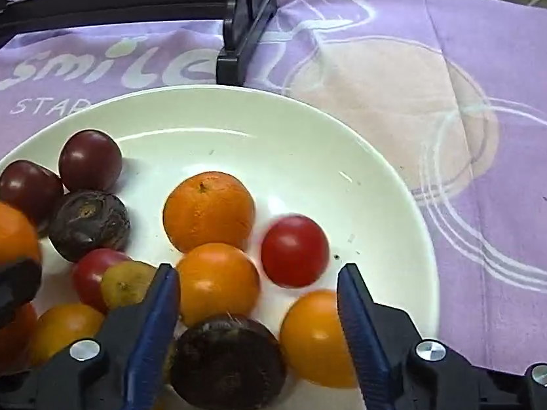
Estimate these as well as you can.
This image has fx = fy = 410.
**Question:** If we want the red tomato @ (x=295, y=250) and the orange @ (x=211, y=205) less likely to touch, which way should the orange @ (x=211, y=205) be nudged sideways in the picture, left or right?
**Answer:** Left.

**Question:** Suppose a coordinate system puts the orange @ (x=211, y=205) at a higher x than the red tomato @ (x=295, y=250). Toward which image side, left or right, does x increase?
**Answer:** Left.

